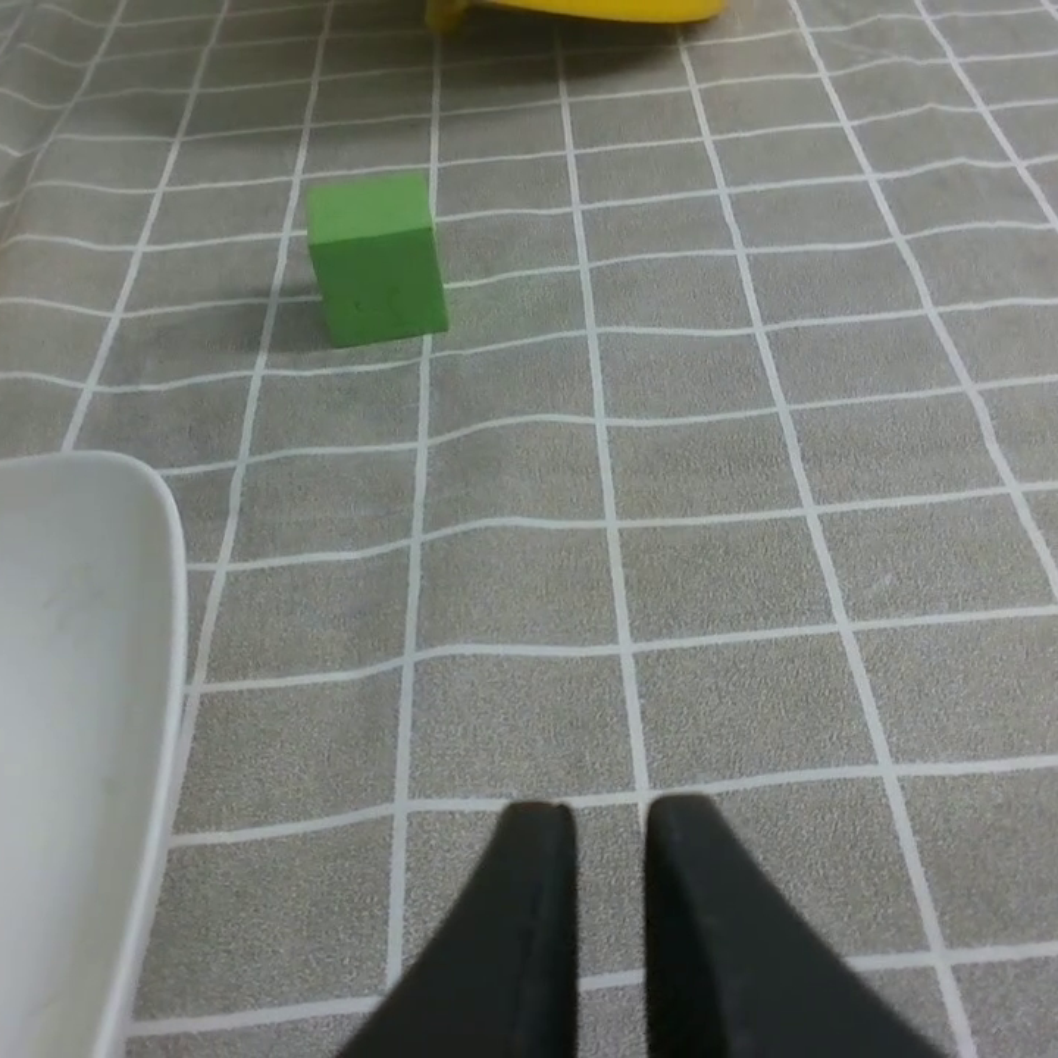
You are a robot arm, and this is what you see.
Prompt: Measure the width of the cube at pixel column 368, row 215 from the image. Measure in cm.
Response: approximately 3.5 cm

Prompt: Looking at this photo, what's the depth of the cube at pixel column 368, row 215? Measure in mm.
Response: approximately 384 mm

